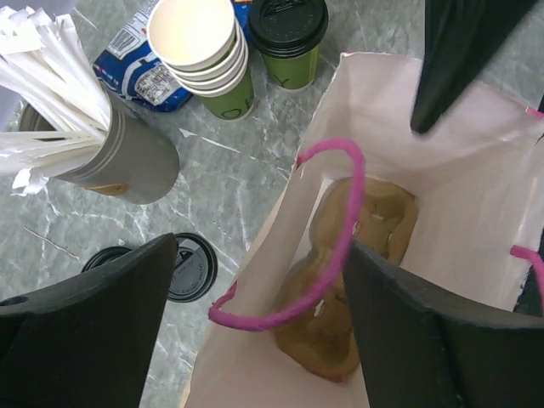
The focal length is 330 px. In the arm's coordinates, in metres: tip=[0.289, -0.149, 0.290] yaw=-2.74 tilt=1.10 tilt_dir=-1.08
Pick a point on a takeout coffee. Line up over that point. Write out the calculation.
Takeout coffee: pixel (288, 38)
Spot straight below the gripper: (301, 266)
Gap right in the image ≈ -0.005 m
Gap up in the image ≈ 0.231 m
Image right, in the arm's axes = (cos(yaw), sin(yaw)) = (cos(-2.74), sin(-2.74)) = (-0.920, -0.391)
Image up, in the arm's axes = (-sin(yaw), cos(yaw)) = (0.391, -0.920)
Move = gap right · image right + gap up · image up = -0.005 · (-0.920, -0.391) + 0.231 · (0.391, -0.920) = (0.095, -0.211) m
Target = tip + move = (0.289, -0.149) + (0.095, -0.211) = (0.384, -0.360) m
Length of the move = √(0.095² + (-0.211)²) = 0.231 m
Already lined up (within 0.02 m)? 0.231 ≥ 0.02, so no
